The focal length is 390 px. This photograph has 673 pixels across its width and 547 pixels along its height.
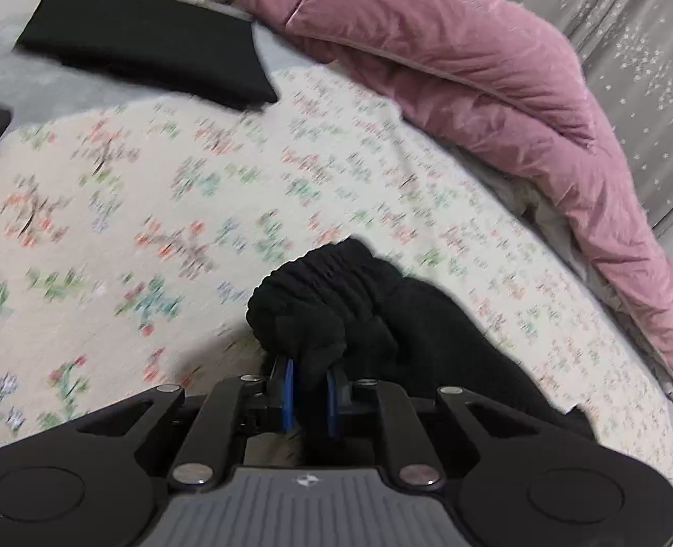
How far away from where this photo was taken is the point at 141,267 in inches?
8.49

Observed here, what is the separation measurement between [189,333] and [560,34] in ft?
3.050

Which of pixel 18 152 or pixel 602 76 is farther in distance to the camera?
pixel 602 76

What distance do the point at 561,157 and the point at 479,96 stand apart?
0.192m

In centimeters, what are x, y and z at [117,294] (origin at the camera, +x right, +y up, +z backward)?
(-12.6, -1.2, -19.5)

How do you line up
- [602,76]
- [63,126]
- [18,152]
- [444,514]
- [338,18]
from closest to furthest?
[444,514], [18,152], [63,126], [338,18], [602,76]

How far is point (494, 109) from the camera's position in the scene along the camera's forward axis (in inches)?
24.56

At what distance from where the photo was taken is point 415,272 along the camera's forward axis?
374 millimetres

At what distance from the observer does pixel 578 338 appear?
1.716 feet

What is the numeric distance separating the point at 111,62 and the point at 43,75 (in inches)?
2.87

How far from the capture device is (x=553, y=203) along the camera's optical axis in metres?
0.643

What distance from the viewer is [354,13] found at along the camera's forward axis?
55.4 centimetres

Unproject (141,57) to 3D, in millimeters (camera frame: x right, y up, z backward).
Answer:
(-192, 220, -304)

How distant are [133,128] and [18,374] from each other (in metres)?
0.228

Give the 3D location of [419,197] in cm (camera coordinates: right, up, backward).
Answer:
(10.7, 9.7, -47.6)

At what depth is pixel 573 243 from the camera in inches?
26.45

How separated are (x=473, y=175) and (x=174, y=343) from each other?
63.2cm

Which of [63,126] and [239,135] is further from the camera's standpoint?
[239,135]

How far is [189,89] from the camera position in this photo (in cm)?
35.2

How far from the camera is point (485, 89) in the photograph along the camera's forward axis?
0.612 meters

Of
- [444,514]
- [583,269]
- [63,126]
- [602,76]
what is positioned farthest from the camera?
[602,76]

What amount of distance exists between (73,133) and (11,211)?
0.318 ft
